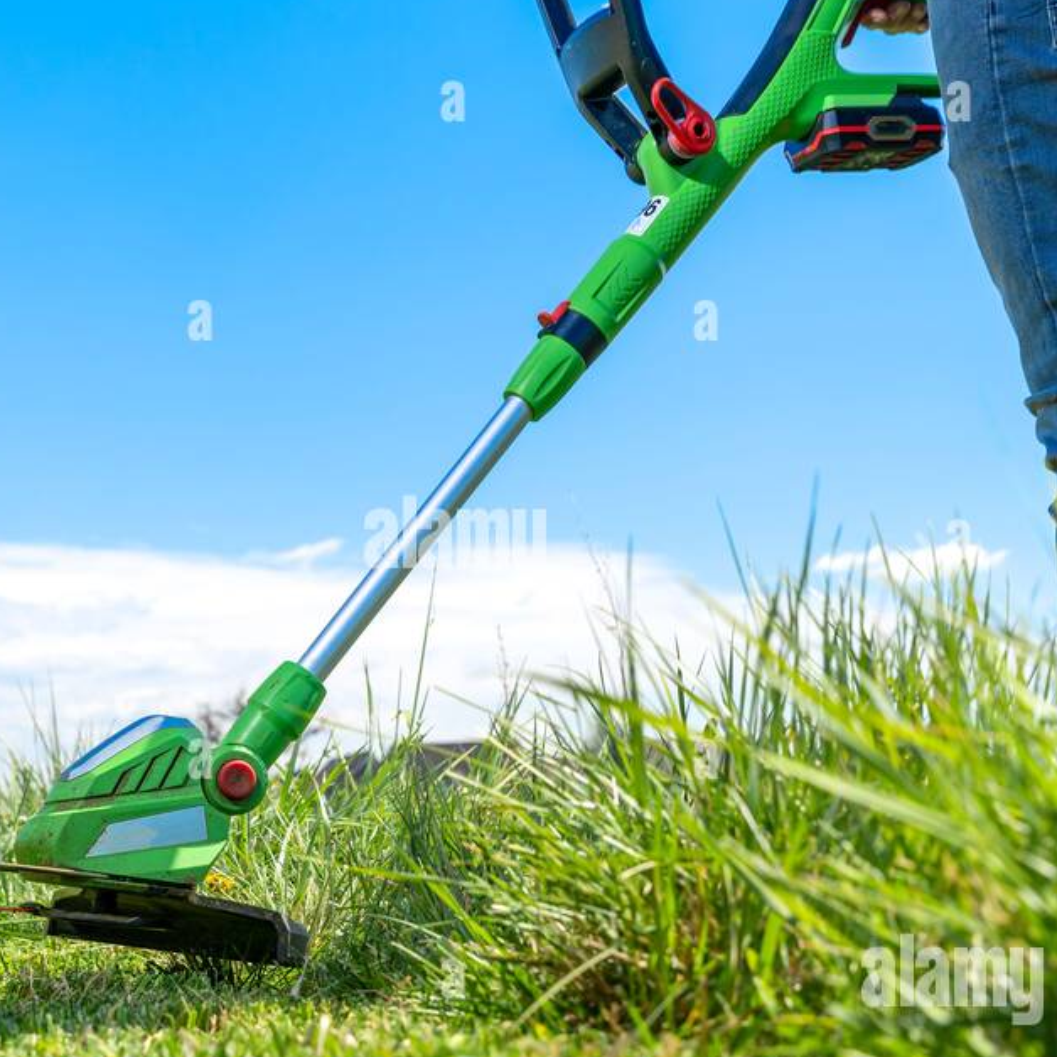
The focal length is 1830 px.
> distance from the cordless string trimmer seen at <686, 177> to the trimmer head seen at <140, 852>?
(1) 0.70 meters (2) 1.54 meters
(1)
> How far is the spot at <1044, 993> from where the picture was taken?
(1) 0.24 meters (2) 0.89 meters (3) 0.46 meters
(2)
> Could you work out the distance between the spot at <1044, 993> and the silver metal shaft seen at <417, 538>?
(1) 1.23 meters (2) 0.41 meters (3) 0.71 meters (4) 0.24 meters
(3)
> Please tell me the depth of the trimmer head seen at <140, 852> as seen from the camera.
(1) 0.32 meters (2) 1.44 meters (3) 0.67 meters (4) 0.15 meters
(2)
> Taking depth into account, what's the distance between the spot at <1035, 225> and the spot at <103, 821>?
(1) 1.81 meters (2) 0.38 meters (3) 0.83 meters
(3)
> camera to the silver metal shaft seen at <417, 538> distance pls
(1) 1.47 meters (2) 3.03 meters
(1)
